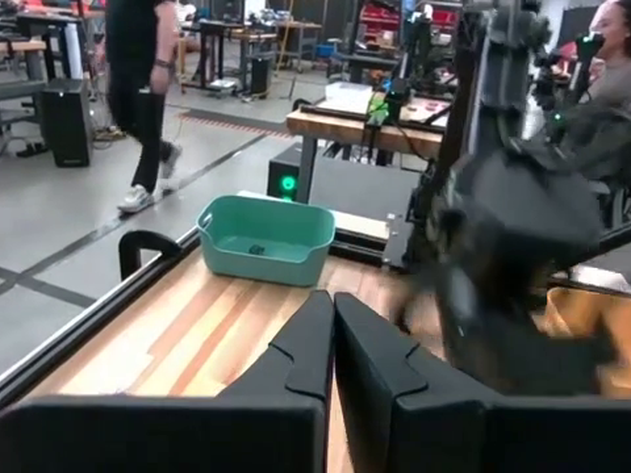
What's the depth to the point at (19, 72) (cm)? The point at (19, 72) sits 359.1 cm from the camera.
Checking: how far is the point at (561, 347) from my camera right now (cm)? The point at (561, 347) lies at roughly 20.7 cm from the camera.
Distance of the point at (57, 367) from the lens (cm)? From where the picture was taken, the point at (57, 367) is about 45.0 cm away.
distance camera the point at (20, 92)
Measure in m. Measured from the camera, the point at (20, 92) is 3.267 m away.
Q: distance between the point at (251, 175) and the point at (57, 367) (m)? As the crow flies, the point at (251, 175) to the point at (57, 367) is 3.178 m.
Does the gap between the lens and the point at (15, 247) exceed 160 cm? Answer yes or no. Yes.
